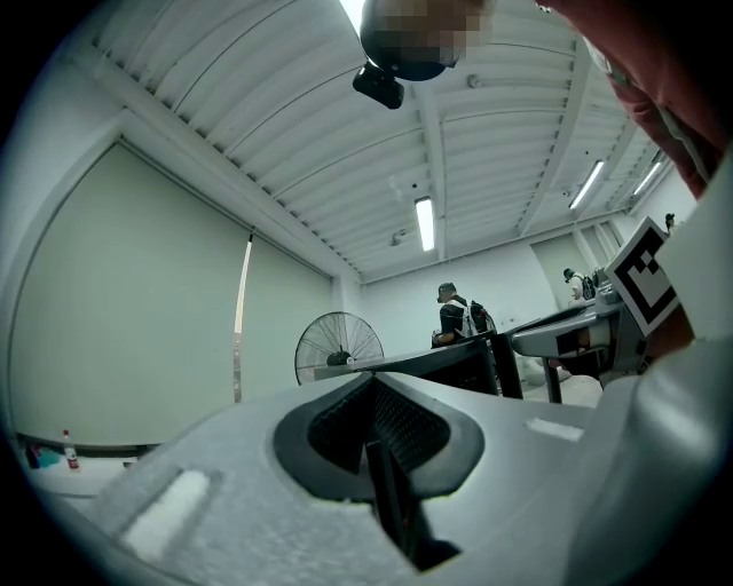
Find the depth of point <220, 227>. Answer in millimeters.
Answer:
1376 millimeters.
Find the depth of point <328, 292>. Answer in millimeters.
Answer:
3133 millimeters.
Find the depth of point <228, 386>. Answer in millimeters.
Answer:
1148 millimeters.
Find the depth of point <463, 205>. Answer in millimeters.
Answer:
2357 millimeters.
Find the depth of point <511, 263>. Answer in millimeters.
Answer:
3096 millimeters.
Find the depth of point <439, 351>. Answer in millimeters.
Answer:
309 millimeters.
